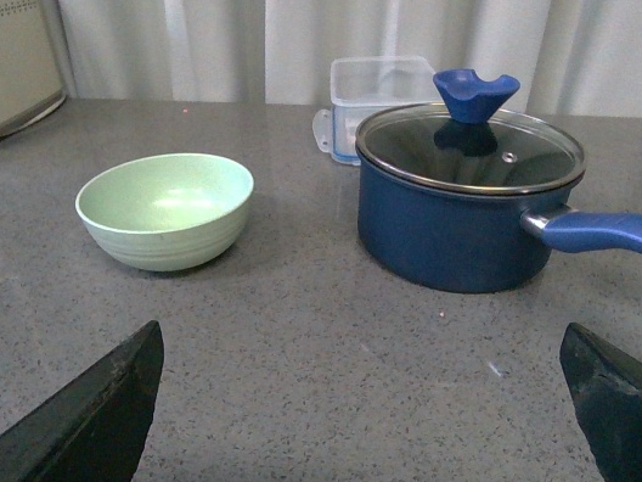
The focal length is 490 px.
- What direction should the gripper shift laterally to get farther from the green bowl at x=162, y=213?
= right
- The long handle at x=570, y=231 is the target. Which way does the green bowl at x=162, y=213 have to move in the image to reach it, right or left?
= right
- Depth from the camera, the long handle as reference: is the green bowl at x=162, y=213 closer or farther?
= farther
